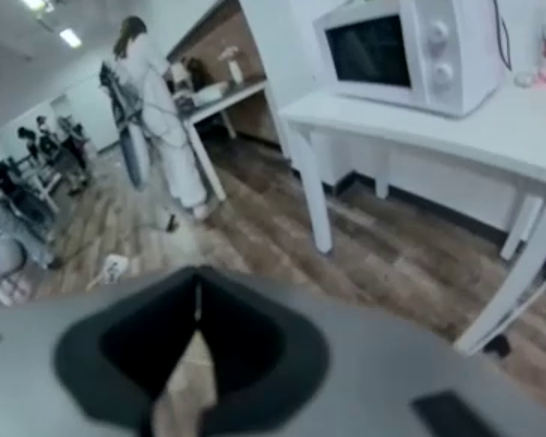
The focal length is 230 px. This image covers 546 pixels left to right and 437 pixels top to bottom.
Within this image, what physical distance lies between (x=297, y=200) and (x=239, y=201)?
1.515 ft

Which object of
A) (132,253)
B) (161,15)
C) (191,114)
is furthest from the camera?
(161,15)

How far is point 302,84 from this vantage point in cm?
113.4

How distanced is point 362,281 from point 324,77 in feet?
3.274

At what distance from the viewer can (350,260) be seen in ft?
3.894

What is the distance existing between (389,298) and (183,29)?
2.921 meters

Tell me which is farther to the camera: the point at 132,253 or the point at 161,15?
the point at 161,15

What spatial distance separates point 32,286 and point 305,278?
2384mm

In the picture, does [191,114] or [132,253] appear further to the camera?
[132,253]

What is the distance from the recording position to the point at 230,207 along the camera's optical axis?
1745 mm

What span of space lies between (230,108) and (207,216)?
157.5cm

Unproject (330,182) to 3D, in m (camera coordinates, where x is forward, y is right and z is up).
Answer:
(1.509, 0.379, 0.222)

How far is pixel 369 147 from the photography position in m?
1.308

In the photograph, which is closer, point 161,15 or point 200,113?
point 200,113

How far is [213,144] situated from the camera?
2851 millimetres

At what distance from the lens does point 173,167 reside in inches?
54.48

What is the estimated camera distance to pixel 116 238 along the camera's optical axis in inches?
69.20

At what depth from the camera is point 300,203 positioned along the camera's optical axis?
1.588 meters

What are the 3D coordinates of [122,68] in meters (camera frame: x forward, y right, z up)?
(0.919, -0.858, 0.877)

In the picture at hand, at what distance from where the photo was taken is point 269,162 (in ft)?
6.885

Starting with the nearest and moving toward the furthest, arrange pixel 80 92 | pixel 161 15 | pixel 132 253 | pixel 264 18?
pixel 264 18 < pixel 132 253 < pixel 161 15 < pixel 80 92

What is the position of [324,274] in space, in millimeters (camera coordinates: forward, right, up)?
(1169, 254, -270)

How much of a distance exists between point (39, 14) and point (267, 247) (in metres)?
4.332
